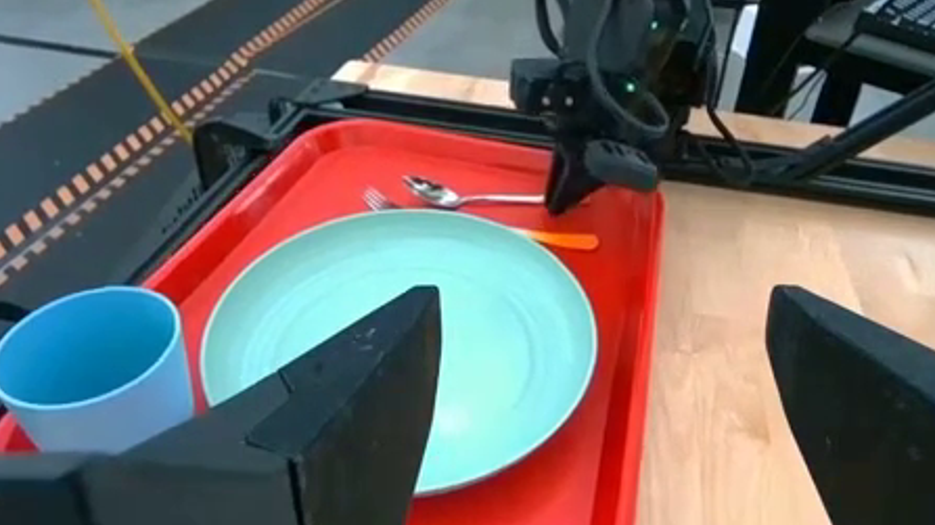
In normalised coordinates running from -1 at the right edge to +1 at the left edge, is the blue cup at column 90, row 377's horizontal coordinate positive or negative? Positive.
If only the gripper can be moved, which way, left or right, should it go in the camera image to line up with the blue cup at column 90, row 377? Left.
